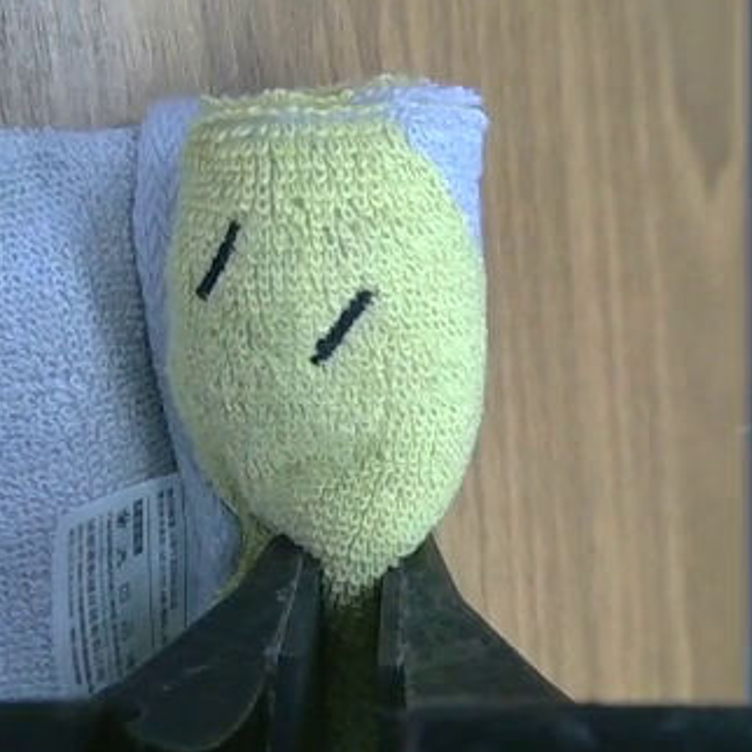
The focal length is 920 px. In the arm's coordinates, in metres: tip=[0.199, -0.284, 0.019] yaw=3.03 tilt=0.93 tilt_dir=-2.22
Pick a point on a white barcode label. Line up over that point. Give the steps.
White barcode label: at (120, 545)
Where the gripper would land: (312, 518)
Error right in the picture ≈ -0.038 m
Error up in the picture ≈ 0.003 m
Picture right, in the arm's axes = (cos(yaw), sin(yaw)) = (cos(3.03), sin(3.03)) = (-0.994, 0.111)
Picture up, in the arm's axes = (-sin(yaw), cos(yaw)) = (-0.111, -0.994)
Move = error right × picture right + error up × picture up = -0.038 × (-0.994, 0.111) + 0.003 × (-0.111, -0.994) = (0.037, -0.007) m
Goal = tip + move = (0.199, -0.284) + (0.037, -0.007) = (0.236, -0.291) m
Distance to move = √(0.037² + (-0.007)²) = 0.038 m
Already lined up (within 0.02 m)? 0.038 ≥ 0.02, so no
